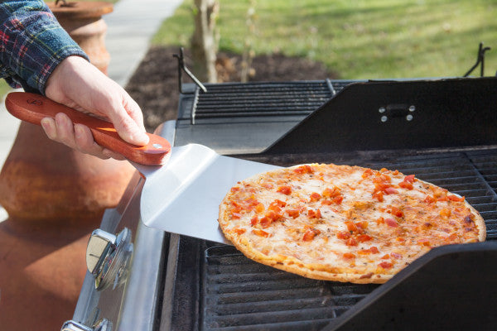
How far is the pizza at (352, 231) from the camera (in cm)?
82.5
